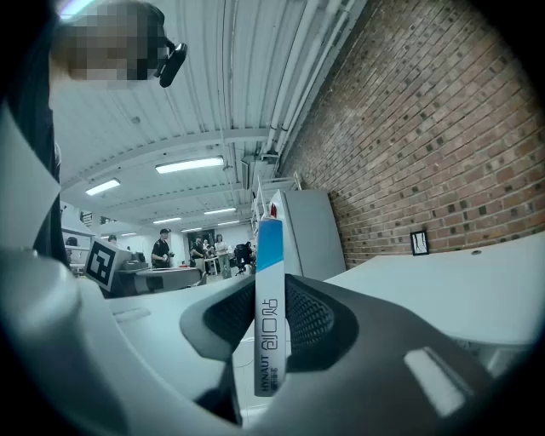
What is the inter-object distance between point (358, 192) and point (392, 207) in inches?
13.33

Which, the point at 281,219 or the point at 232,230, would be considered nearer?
the point at 281,219

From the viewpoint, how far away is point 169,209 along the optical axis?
370.7 centimetres

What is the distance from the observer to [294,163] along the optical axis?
2092 millimetres

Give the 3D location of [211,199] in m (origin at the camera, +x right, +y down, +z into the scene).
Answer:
(-1.922, -0.422, 3.810)

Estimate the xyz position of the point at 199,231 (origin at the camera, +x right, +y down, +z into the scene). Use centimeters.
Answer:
(-260.1, 64.5, 420.1)

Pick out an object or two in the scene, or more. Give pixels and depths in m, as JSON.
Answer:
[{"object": "small flat box", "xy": [271, 328], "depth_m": 0.078}]

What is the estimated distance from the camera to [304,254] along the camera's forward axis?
1.103 meters

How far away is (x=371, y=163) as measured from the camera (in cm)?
81.3

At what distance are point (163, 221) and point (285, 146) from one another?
471.3 cm

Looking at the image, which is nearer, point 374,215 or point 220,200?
point 374,215

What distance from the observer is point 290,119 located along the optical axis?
4.803 ft

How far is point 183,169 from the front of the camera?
187.4 cm

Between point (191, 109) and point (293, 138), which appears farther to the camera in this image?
point (293, 138)

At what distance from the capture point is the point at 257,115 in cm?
170.9

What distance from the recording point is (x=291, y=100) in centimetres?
121.7

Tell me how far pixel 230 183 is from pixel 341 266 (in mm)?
3158

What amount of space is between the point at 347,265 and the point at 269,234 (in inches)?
57.87
